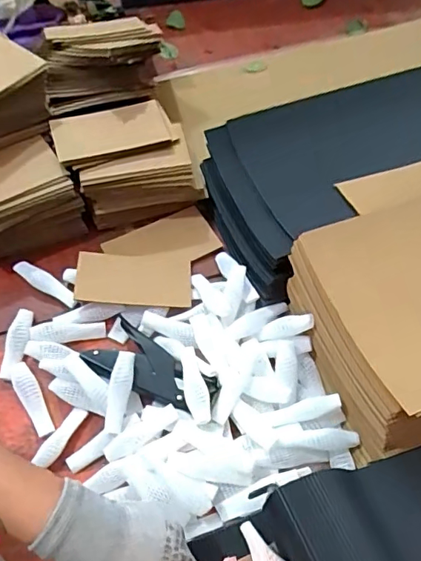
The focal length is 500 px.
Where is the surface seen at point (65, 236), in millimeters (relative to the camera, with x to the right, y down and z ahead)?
(-193, -52, 676)

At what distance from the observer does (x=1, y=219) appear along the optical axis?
62.2 cm

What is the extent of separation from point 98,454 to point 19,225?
0.999ft

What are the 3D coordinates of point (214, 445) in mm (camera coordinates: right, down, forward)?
(4, 173, 501)

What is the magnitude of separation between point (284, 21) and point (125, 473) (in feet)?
2.863

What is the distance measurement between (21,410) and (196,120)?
528 mm

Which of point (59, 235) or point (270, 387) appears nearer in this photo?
point (270, 387)

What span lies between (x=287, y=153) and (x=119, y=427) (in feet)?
1.463

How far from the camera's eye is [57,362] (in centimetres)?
55.7

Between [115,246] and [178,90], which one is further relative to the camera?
[178,90]

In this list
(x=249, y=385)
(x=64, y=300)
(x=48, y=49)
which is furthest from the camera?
(x=48, y=49)

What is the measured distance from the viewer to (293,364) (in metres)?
0.559

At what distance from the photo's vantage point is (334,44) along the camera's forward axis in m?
0.938

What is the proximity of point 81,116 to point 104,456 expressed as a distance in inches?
17.37

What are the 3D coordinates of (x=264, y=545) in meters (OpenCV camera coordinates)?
(0.046, 0.229, 0.402)

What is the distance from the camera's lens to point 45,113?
2.273ft

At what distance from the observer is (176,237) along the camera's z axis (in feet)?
2.288

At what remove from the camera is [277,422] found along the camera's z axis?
52.9cm

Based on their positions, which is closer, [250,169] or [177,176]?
[177,176]

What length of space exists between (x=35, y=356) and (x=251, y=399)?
0.837 feet

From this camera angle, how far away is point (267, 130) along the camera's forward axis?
0.709 m

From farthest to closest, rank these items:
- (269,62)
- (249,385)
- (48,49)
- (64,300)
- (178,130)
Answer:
(269,62)
(48,49)
(178,130)
(64,300)
(249,385)

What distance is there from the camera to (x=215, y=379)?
1.817 feet
